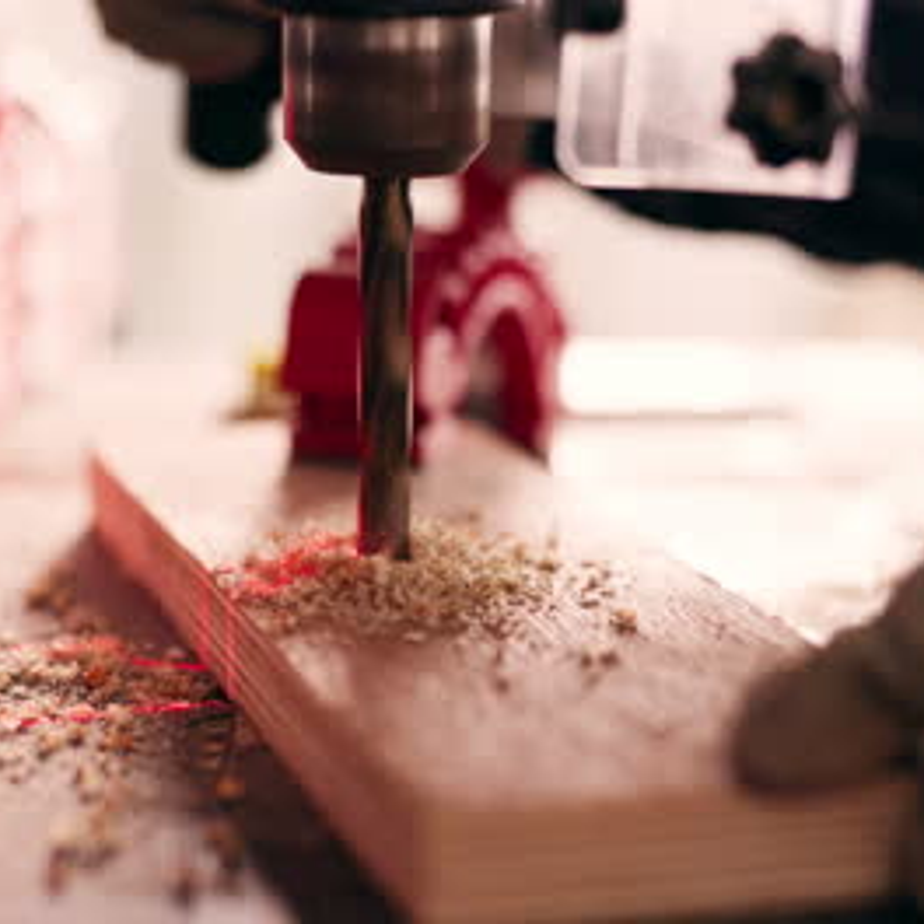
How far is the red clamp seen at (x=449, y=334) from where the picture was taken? Looks like 0.643 metres.
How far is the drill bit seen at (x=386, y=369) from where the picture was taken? Looks like 0.512 metres.
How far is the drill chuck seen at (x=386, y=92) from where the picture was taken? Looks like 0.477 metres.
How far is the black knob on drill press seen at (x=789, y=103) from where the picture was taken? Looks like 0.603 metres.
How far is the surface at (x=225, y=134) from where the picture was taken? Looks like 0.599 metres.
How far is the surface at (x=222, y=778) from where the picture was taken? Looks like 0.488 metres.
